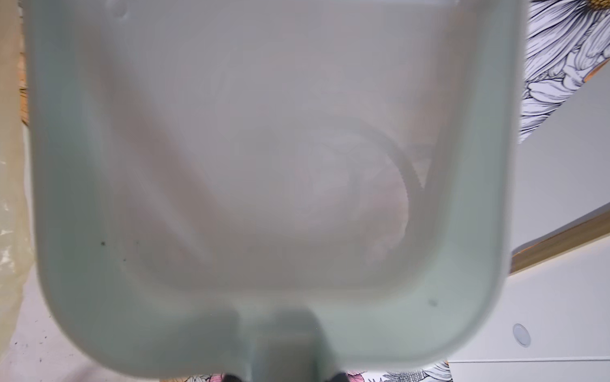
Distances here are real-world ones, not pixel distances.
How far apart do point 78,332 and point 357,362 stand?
0.072 meters

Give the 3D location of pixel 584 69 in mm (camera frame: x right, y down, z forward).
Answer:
(455, -185, 486)

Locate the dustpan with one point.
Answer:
(264,150)

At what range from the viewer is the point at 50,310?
0.211ft

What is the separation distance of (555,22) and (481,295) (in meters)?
0.525

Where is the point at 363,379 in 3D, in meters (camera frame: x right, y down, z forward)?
(0.185, 0.573, 0.894)

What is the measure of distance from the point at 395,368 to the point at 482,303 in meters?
0.030

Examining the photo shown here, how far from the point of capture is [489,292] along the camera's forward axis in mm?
80

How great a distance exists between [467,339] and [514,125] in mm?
63

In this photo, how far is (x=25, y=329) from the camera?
37.6cm

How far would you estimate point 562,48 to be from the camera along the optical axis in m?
0.451

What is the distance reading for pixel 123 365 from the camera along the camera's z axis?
0.066 meters

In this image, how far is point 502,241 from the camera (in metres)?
0.089

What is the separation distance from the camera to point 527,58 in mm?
449

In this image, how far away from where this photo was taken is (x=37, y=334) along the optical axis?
0.394m
